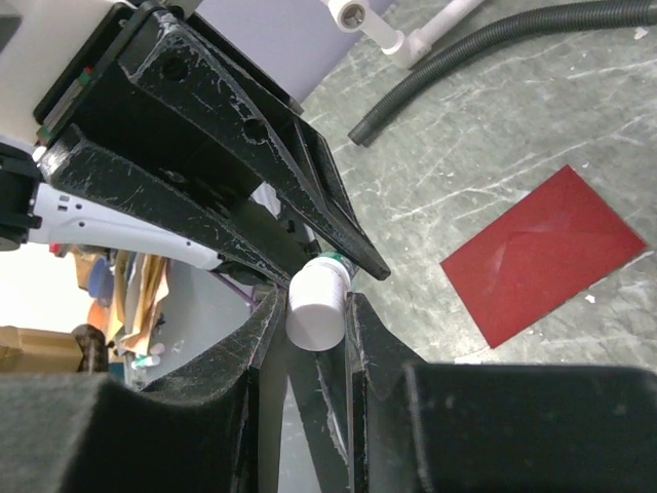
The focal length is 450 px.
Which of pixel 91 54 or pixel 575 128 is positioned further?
pixel 575 128

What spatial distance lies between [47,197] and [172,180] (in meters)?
0.34

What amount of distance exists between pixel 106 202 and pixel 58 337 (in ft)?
5.14

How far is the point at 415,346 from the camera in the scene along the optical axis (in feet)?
1.65

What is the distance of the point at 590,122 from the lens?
1.398 feet

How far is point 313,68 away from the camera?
0.73 meters

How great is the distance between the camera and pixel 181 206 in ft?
0.54

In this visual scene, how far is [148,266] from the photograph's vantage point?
842mm

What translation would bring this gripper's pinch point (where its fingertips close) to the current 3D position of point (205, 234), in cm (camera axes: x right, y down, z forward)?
(-4.5, -2.3, 2.2)

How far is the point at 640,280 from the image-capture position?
0.37 meters

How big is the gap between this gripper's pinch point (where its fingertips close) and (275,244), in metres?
0.04

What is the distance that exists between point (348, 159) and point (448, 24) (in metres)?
0.22

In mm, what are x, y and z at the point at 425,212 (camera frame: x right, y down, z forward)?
(117, -41, 534)

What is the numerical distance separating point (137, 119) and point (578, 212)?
40.0 cm

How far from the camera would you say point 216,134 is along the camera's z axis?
153 millimetres

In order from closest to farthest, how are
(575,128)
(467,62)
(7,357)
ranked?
1. (575,128)
2. (467,62)
3. (7,357)

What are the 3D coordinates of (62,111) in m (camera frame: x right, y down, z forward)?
(-0.085, -0.043, 0.143)

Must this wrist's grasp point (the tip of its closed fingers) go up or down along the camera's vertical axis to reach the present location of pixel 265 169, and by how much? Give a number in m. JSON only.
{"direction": "up", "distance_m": 0.046}

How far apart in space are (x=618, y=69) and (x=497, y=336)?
0.936 feet

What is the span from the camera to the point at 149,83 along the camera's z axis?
13.4 cm

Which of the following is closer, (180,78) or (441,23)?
(180,78)

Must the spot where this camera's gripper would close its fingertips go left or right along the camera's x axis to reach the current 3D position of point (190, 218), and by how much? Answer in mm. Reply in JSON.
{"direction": "left", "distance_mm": 49}

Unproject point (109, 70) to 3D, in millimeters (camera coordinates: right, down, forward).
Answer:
(-67, -54, 137)

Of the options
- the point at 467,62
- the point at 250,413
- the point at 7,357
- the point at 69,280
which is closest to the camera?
the point at 250,413

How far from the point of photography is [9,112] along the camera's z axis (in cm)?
14.1

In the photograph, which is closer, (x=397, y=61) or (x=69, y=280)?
(x=397, y=61)

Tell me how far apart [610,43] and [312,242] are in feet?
1.39
